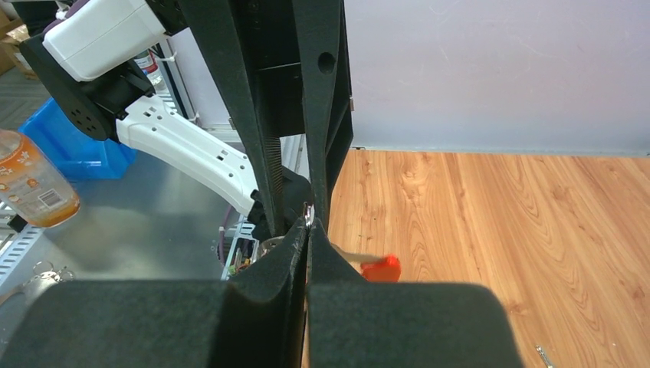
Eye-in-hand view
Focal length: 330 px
Input: What's the z-distance of the point at (498, 25) from the camera? [m] No need to be exact. Digits only.
Output: 0.55
Input: Which one is deeper in the image, the point at (50, 251) or the point at (457, 100)?
Output: point at (457, 100)
Input: From this vantage point, how far off is the point at (375, 51)? [m] No need to be exact. Digits only.
Output: 0.60
Input: If I'm looking through this camera, how far away is the point at (479, 40)? [m] No need to be exact. Digits only.
Output: 0.57
Input: Could you figure out which of the point at (321, 271) and the point at (507, 63) is farther away?
Output: point at (507, 63)
